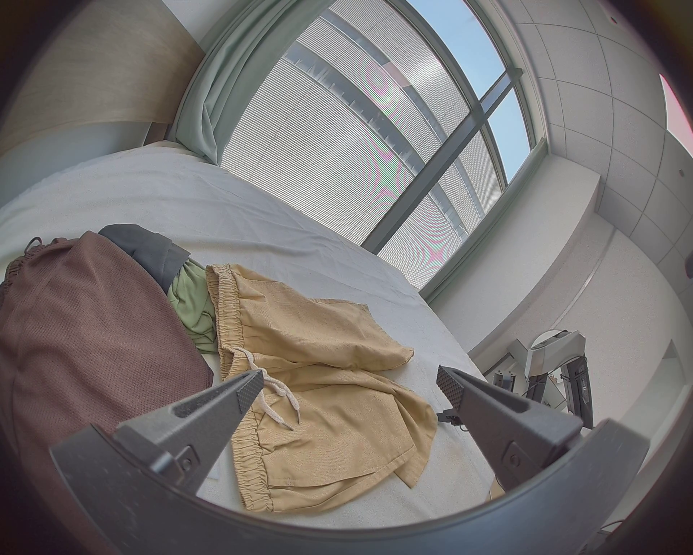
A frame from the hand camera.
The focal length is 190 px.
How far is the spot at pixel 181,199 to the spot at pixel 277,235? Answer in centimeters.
around 31.3 centimeters
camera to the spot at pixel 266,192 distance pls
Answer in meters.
around 0.951 meters
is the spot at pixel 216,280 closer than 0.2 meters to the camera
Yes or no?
no
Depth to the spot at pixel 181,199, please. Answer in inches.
around 14.6 inches
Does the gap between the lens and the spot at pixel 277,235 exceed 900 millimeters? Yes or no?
no
